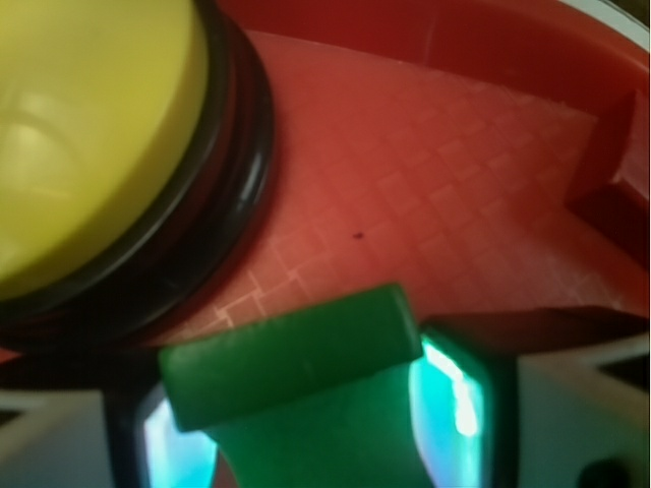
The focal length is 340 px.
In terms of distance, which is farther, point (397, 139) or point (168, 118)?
point (397, 139)

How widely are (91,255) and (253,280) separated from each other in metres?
0.03

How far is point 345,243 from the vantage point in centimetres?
7.4

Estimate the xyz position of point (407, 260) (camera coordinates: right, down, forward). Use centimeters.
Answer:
(2.1, 0.3, 7.2)

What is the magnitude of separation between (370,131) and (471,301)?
44 millimetres

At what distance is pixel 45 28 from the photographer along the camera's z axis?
0.154ft

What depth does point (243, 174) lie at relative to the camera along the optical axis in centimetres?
6.4

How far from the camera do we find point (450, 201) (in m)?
0.07

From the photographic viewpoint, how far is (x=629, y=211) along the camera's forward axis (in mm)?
61

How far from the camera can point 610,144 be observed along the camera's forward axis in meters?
0.07

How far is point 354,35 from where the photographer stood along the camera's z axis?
3.16 inches

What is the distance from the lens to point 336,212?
2.97 inches

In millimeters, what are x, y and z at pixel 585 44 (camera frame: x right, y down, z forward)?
(63, -47, 68)

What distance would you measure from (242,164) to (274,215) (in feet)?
0.05

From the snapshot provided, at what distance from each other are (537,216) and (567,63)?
0.122ft

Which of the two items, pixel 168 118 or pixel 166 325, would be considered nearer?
pixel 168 118

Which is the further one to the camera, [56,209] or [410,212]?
[410,212]

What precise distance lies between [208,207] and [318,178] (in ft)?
0.09

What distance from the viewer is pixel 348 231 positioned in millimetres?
74

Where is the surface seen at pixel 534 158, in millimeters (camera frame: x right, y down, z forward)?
(53, -21, 75)
